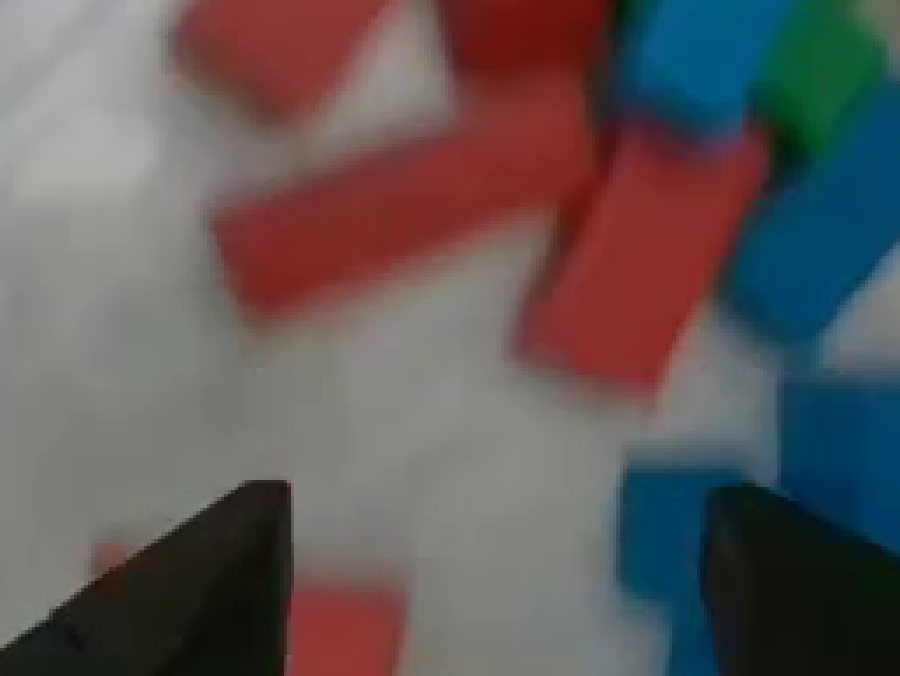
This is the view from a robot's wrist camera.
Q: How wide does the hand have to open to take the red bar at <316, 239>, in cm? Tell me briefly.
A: 2.1 centimetres or so.
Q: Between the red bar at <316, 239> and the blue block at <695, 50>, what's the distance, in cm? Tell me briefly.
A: Just about 7.9 centimetres.
